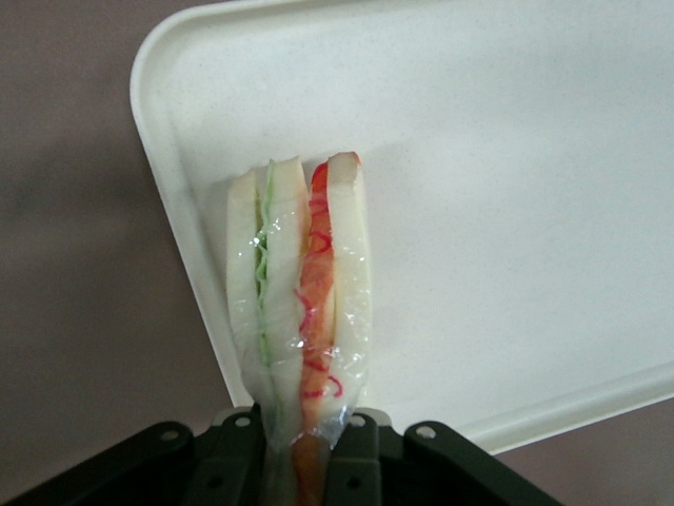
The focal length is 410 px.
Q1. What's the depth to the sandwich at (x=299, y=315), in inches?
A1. 4.5 inches.

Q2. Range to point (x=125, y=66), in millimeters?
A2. 158 millimeters.

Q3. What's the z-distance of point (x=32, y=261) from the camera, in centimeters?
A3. 17.5 centimeters.

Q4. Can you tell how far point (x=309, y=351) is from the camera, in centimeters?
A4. 11.1 centimeters.

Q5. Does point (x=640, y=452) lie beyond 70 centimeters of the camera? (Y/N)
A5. N.

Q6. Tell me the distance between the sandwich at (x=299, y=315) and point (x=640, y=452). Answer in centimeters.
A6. 34.0 centimeters.

